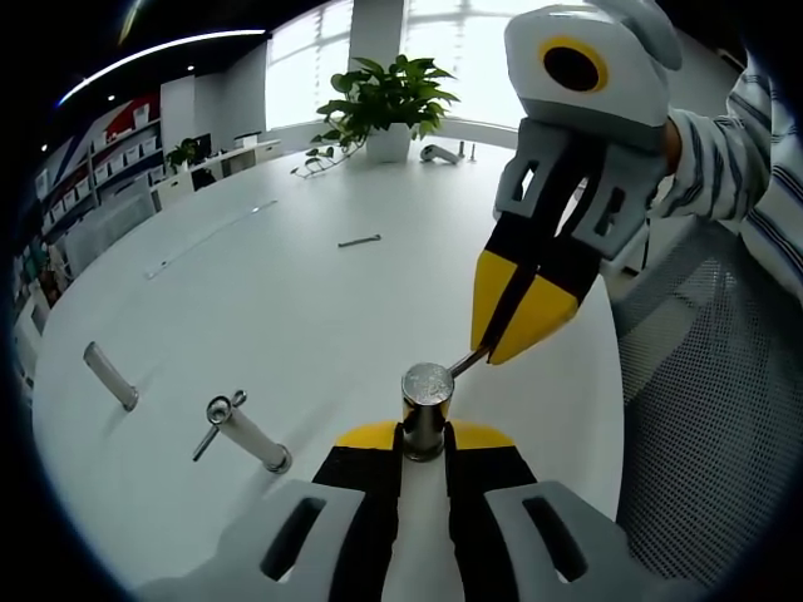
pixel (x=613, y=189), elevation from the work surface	134 millimeters
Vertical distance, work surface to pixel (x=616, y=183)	137 millimeters
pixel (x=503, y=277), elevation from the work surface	84 millimeters
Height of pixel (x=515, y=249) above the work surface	94 millimeters
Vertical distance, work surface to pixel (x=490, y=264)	85 millimeters
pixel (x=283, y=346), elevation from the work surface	0 millimeters
